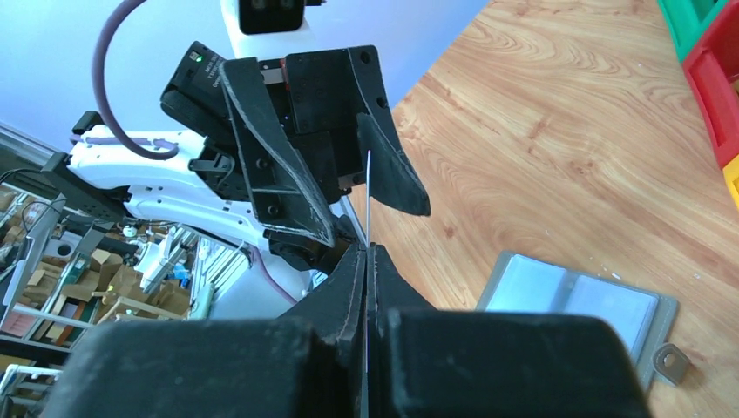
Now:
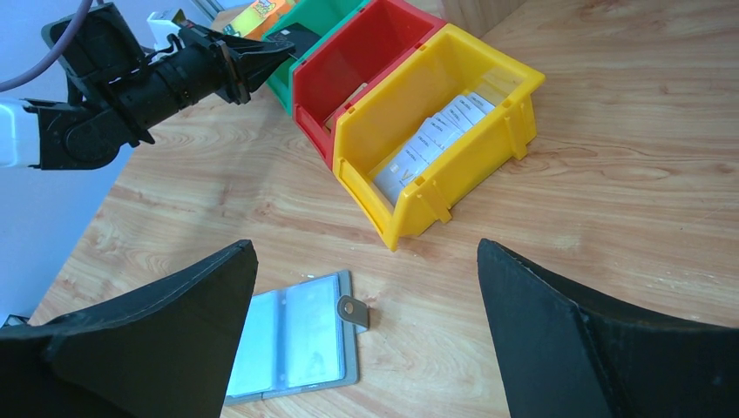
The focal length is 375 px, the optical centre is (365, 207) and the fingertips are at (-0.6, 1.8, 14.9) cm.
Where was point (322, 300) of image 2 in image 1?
[624, 314]
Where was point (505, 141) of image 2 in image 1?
out of view
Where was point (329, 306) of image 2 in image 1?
[632, 327]
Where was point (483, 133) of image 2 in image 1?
out of view
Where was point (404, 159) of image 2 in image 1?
out of view
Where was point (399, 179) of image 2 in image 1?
out of view
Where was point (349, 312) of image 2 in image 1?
[668, 365]
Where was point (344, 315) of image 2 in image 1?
[660, 367]
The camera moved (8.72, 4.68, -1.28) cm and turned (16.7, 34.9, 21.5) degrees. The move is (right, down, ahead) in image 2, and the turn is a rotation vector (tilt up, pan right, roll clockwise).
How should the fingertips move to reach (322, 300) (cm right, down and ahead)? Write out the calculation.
In image 1: (624, 314)
Lens distortion: small
With the camera's turn undone = (624, 314) rotated by (-16.7, -34.9, -21.5) degrees = (412, 353)
Shift in x = 412 - 322 = 90 px
Pixels from centre = 412 - 365 = 47 px
Depth = (focal length * move right - pixels from centre * move ahead) / shift = (375 * 8.72 - 47 * (-1.28)) / 90 = (3270 - (-60.16)) / 90 = 3330.16 / 90 = 37.0 cm
Right of the camera = (x - centre x) * depth / focal length = (322 - 365) * 37.0 / 375 = -4.2 cm
Down from the camera = (y - centre y) * depth / focal length = (300 - 207) * 37.0 / 375 = 9.2 cm
From the fingertips = (right, down, depth) - fingertips = (-4.2, 9.2, 37.0) - (-0.6, 1.8, 14.9) = (-3.6, 7.4, 22.1) cm
Would the fingertips close on that exact spot? no
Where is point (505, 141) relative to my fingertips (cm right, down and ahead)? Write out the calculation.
In image 1: out of view, so can't triangulate
Estimated depth ≈ 31.2 cm
Right of the camera = (x - centre x) * depth / focal length = (505 - 365) * 31.2 / 375 = 11.6 cm
Down from the camera = (y - centre y) * depth / focal length = (141 - 207) * 31.2 / 375 = -5.5 cm
From the fingertips = (right, down, depth) - fingertips = (11.6, -5.5, 31.2) - (-0.6, 1.8, 14.9) = (12.2, -7.3, 16.3) cm
Would the fingertips close on that exact spot? no
